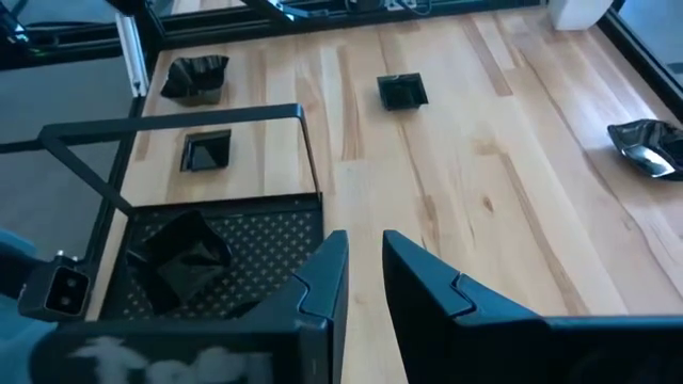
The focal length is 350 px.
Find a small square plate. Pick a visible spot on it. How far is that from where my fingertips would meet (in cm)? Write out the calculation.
Where the fingertips would meet: at (374, 250), depth ≈ 10.9 cm
Small square plate: at (402, 91), depth ≈ 48.8 cm
Ahead = object depth − fingertip depth = 48.8 − 10.9 = 37.9 cm
Right of the fingertips ≈ 7.7 cm
Down from the fingertips ≈ -16.0 cm
Distance = √(ahead² + right² + down²) = √(37.9² + 7.7² + (-16.0)²) = 41.9 cm
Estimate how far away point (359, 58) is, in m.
0.552
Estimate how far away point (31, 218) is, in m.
1.298
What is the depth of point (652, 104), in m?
0.459
